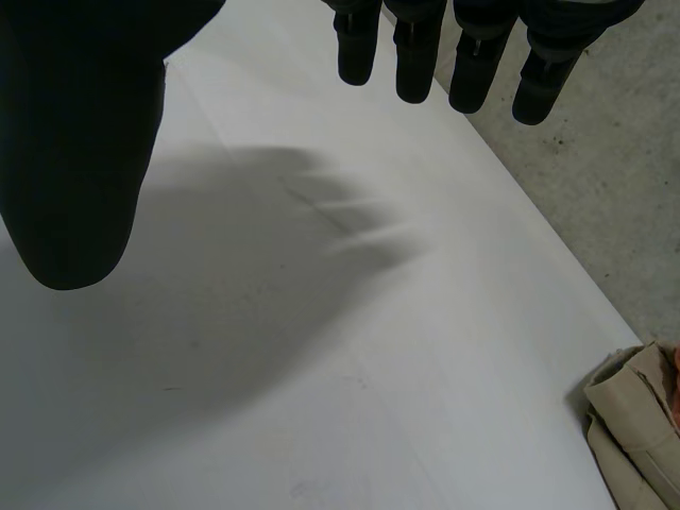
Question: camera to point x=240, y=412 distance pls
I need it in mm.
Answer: 112 mm.

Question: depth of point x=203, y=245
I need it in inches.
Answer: 5.4 in.

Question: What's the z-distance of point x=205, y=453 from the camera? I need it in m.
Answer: 0.100 m.

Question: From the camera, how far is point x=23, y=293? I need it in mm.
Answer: 93 mm.

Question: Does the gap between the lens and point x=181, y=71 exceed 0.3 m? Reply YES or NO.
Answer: NO.

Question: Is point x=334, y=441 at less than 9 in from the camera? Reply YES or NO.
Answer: YES.

